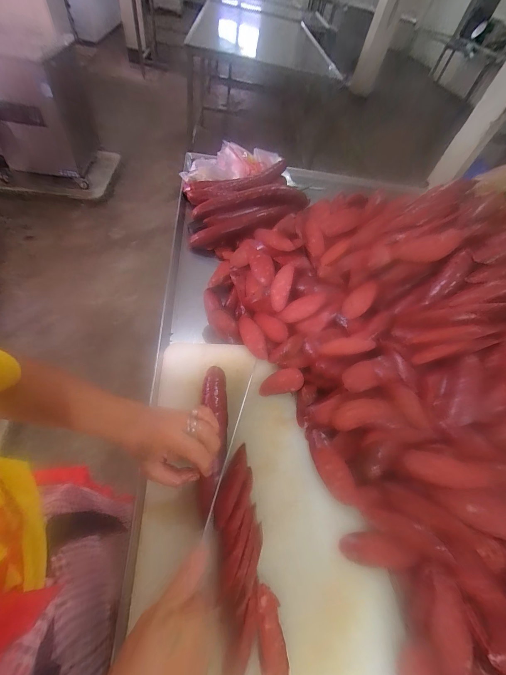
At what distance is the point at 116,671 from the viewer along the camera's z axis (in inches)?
7.62

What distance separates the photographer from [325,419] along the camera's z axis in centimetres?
39.3

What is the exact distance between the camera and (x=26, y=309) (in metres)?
1.486

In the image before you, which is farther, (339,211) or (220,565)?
(339,211)

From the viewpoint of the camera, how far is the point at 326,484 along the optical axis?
368 millimetres

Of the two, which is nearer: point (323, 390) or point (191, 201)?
point (323, 390)

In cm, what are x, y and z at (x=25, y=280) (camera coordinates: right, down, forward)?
(-130.9, -32.8, 154.1)

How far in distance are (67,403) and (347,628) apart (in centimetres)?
39.9

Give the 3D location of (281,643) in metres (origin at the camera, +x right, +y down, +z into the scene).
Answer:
(0.029, 0.311, 0.273)

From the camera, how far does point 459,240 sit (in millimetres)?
397

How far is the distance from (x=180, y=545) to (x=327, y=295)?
0.400 meters

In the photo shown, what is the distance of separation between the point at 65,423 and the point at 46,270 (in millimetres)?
1661

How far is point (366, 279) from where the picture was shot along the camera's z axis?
0.441m

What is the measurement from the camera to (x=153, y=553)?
300 millimetres

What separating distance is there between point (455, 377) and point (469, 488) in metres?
0.124

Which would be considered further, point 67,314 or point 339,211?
point 67,314

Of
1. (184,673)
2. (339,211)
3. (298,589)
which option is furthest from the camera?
(339,211)

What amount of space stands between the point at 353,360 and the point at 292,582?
0.285m

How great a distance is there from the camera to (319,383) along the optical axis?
16.93 inches

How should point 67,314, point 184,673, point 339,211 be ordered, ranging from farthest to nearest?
point 67,314 → point 339,211 → point 184,673

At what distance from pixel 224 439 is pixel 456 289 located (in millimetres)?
396

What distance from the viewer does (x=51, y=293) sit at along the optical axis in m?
1.540

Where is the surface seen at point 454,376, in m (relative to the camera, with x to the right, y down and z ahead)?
(0.251, 0.049, 0.334)
